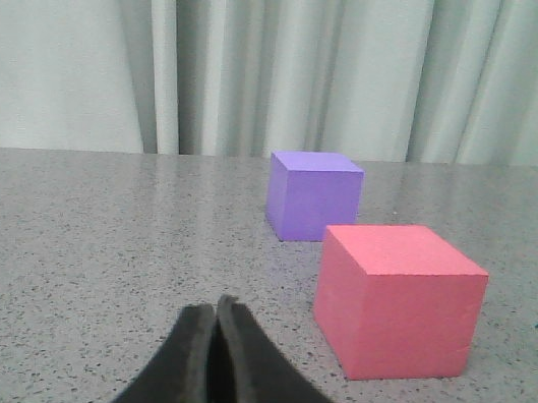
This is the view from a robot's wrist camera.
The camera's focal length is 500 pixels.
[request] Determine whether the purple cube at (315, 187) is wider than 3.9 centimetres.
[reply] Yes
